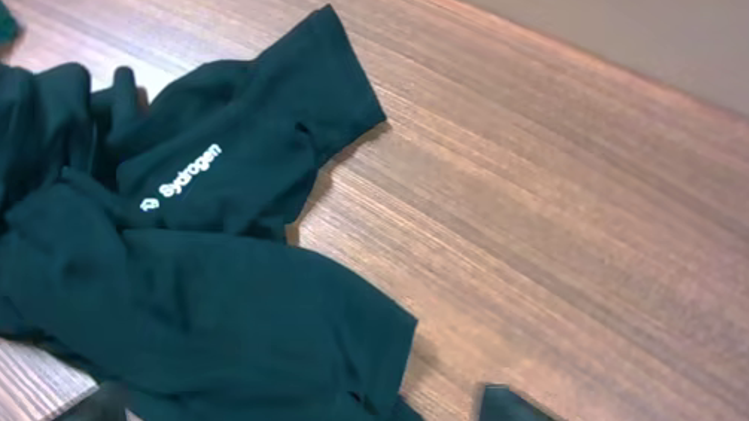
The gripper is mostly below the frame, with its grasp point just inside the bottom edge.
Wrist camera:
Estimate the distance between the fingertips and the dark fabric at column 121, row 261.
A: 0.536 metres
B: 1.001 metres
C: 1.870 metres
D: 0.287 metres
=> D
